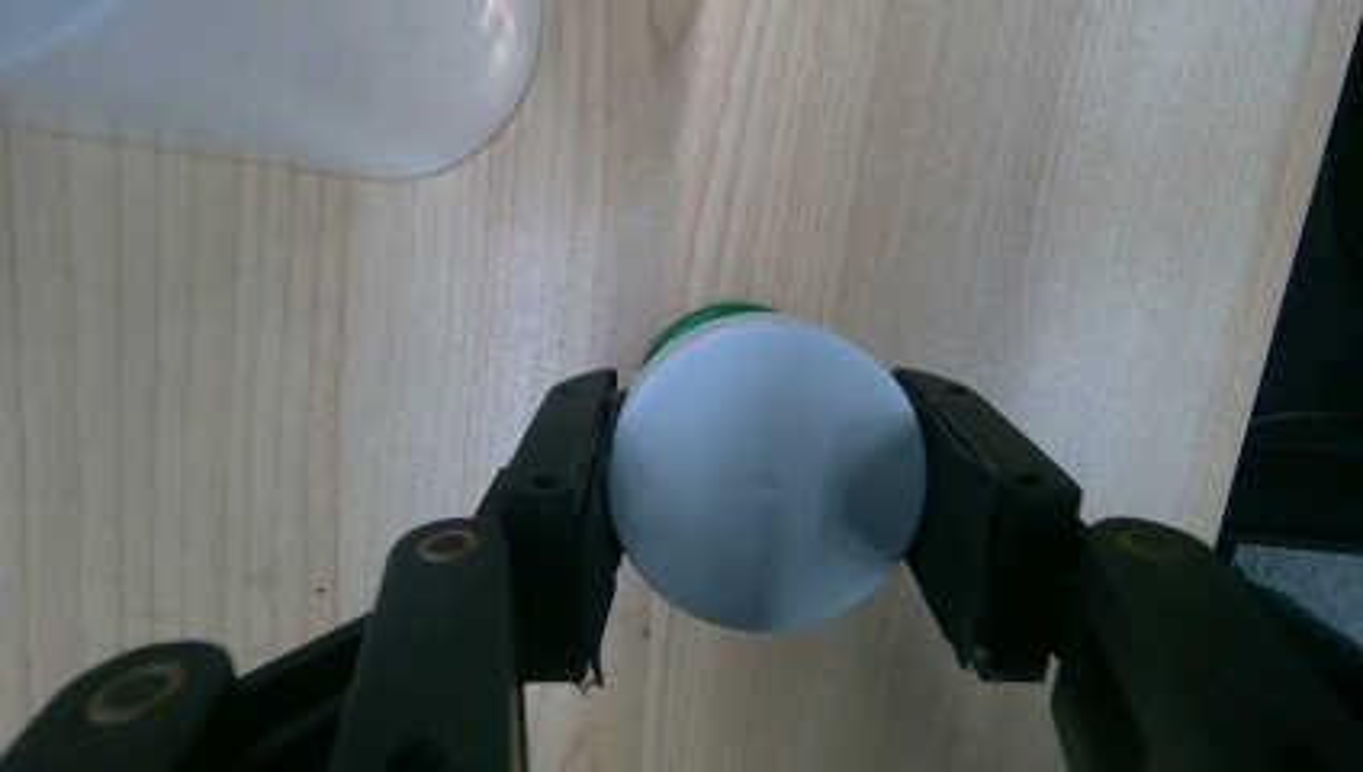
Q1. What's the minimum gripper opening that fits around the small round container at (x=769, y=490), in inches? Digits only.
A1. 1.5

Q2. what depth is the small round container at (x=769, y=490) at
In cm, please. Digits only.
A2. 8.5

